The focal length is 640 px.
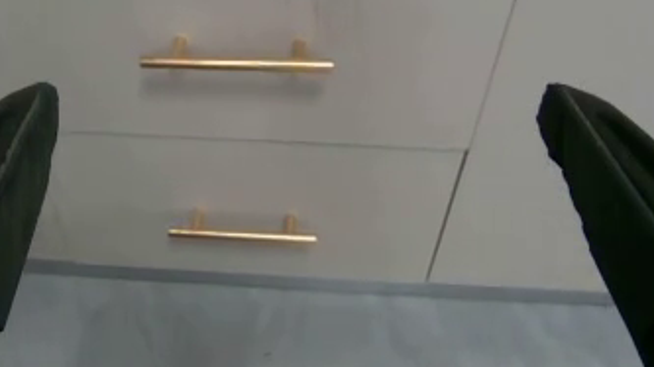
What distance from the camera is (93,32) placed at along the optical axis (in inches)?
19.29

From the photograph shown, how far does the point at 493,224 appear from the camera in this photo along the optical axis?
2.308 ft

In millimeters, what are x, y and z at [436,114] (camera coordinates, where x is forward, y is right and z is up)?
(576, 96, 62)

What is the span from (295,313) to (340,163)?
0.224 m

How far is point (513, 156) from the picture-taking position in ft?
2.038

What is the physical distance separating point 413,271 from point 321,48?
1.160 feet

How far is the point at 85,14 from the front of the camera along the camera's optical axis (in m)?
0.476

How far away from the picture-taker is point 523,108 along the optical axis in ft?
1.875

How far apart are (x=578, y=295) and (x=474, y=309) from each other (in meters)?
0.130

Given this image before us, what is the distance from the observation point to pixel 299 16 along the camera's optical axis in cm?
48.6

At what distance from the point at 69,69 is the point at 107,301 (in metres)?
0.331

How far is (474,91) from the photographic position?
554 millimetres

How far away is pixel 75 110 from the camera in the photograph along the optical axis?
55.9cm

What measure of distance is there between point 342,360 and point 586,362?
264mm

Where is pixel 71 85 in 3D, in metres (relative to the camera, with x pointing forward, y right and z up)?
(0.535, -0.223, 0.085)

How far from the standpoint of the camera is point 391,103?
1.840 feet

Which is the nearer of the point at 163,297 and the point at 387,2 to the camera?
the point at 387,2

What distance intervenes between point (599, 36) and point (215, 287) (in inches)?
19.52

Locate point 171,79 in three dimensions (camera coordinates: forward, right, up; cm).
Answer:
(53.3, -13.3, 8.9)

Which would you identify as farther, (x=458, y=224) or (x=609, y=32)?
(x=458, y=224)

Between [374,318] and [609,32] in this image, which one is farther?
[374,318]
